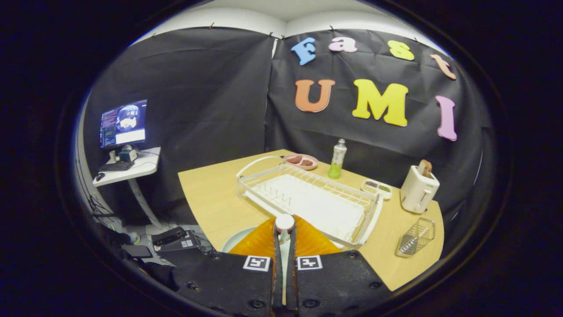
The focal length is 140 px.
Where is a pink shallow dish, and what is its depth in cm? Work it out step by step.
Pixel: (305, 156)
Edges: (286, 155), (317, 165)
Size in the image = sqrt((317 - 286)**2 + (165 - 155)**2) = 33 px
True size ~ 19.9 cm
Distance from the camera = focal length * true size / size in the image = 140 * 19.9 / 33 = 84.4 cm
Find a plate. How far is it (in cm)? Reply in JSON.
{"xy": [233, 240], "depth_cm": 25.6}
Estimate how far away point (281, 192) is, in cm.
48.1
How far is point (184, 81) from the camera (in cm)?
55.7
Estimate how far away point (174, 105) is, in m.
0.59
